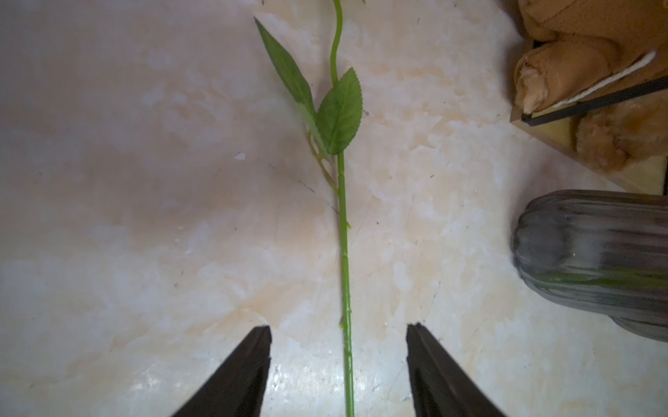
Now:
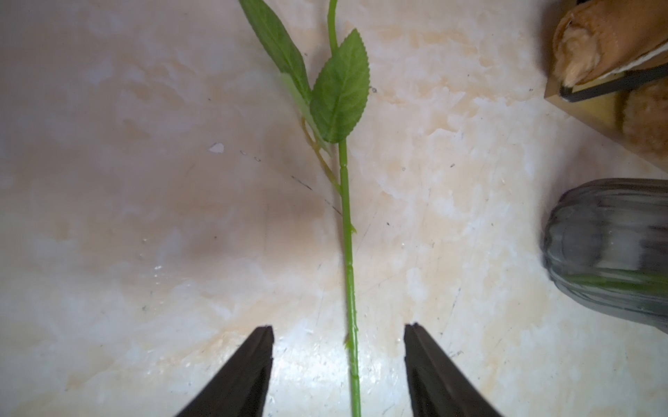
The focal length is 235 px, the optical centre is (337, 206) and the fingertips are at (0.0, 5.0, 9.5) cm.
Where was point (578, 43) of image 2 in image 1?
[530, 80]
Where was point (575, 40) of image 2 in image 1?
[528, 77]
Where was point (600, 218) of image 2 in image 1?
[562, 223]
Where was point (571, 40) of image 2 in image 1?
[526, 77]
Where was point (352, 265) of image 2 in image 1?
[347, 257]
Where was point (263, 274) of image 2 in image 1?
[273, 260]
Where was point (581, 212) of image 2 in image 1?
[545, 218]
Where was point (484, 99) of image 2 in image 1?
[458, 122]
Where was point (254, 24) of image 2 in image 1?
[275, 64]
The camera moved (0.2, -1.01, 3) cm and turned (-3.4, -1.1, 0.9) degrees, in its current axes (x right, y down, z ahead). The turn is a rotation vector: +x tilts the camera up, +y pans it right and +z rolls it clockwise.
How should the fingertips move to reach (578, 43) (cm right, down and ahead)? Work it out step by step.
Match in image 1: (530, 80)
Lens distortion: small
Corrected for the turn = (530, 80) rotated by (3.4, 1.1, -0.9) degrees = (543, 56)
Disparity in x = 543 - 578 = -35 px
Pixels from centre = 543 - 337 = 206 px
Depth = (focal length · move right - pixels from centre · move ahead) / disparity = (235 · 0.2 - 206 · 3) / (-35) = (47 - 618) / (-35) = -571 / (-35) = 16.3 cm
Right of the camera ≈ 16.8 cm
Down from the camera ≈ -10.6 cm
Offset = (right, down, depth) - fingertips = (16.8, -10.6, 16.3) - (0.0, 5.0, 9.5) = (16.8, -15.6, 6.8) cm
Between the fingers? no
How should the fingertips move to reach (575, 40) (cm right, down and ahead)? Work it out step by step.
Match in image 1: (528, 77)
Lens distortion: small
Corrected for the turn = (528, 77) rotated by (3.4, 1.1, -0.9) degrees = (540, 53)
Disparity in x = 540 - 575 = -35 px
Pixels from centre = 540 - 337 = 203 px
Depth = (focal length · move right - pixels from centre · move ahead) / disparity = (235 · 0.2 - 203 · 3) / (-35) = (47 - 609) / (-35) = -562 / (-35) = 16.1 cm
Right of the camera ≈ 16.4 cm
Down from the camera ≈ -10.7 cm
Offset = (right, down, depth) - fingertips = (16.4, -10.7, 16.1) - (0.0, 5.0, 9.5) = (16.4, -15.7, 6.6) cm
Between the fingers? no
